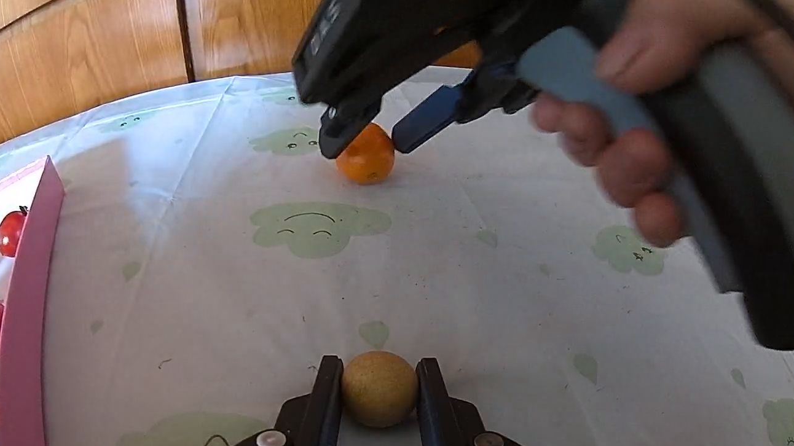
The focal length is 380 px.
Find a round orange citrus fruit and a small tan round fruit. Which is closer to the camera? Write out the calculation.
Round orange citrus fruit: at (364, 162), depth ≈ 19.7 cm
Small tan round fruit: at (378, 381), depth ≈ 10.3 cm
Depths: 10.3 < 19.7
Answer: small tan round fruit
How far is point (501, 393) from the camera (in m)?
0.12
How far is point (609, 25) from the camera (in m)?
0.06
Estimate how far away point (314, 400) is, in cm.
9.1
